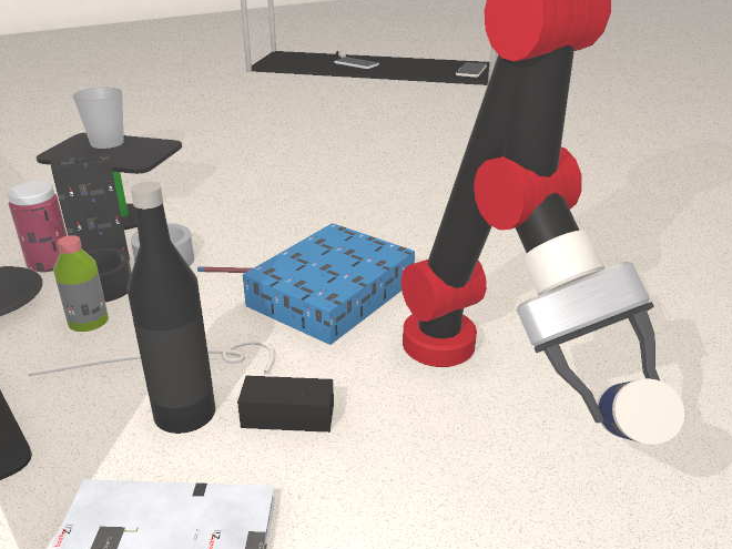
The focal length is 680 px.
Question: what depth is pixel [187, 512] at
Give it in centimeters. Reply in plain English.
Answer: Somewhere near 68.1 cm.

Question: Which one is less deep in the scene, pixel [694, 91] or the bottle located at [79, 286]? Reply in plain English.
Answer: The bottle located at [79, 286] is closer.

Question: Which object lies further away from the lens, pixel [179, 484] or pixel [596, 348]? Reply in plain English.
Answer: Looks like pixel [596, 348].

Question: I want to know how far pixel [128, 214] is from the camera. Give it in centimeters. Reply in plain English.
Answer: 130.4 cm or so.

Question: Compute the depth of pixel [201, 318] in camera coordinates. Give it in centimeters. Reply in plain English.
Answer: Pixel [201, 318] sits about 76.5 cm away.

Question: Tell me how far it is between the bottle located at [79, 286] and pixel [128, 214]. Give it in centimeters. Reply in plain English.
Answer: Looks like 38.6 cm.

